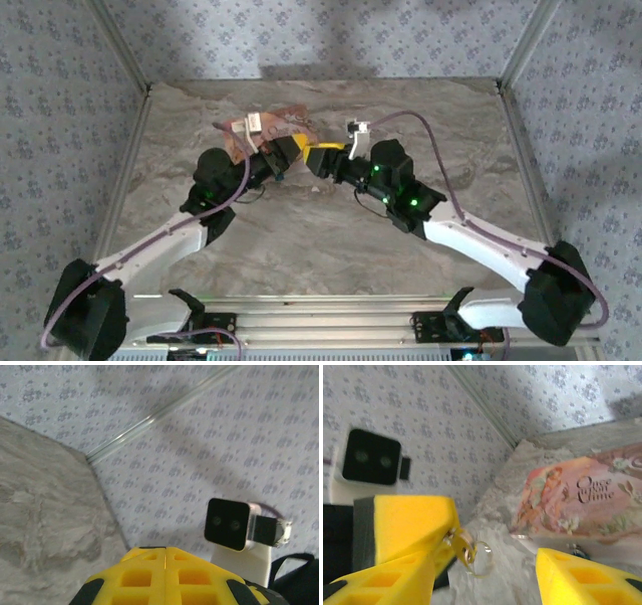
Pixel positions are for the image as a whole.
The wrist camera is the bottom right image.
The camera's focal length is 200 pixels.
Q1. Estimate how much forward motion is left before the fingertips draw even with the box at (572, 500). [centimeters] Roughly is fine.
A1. Approx. 22 centimeters

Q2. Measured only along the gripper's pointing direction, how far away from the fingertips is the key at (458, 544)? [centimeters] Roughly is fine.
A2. Approx. 1 centimeter

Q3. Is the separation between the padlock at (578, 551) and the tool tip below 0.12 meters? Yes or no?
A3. No

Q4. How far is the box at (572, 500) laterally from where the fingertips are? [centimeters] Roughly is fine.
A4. Right 15 centimeters

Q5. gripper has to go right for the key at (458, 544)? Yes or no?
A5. No

